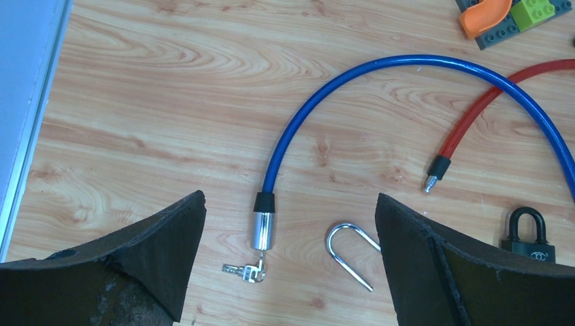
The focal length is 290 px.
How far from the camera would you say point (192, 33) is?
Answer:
34.9 centimetres
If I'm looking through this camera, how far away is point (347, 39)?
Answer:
35.7 centimetres
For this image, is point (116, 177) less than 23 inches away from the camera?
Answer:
yes
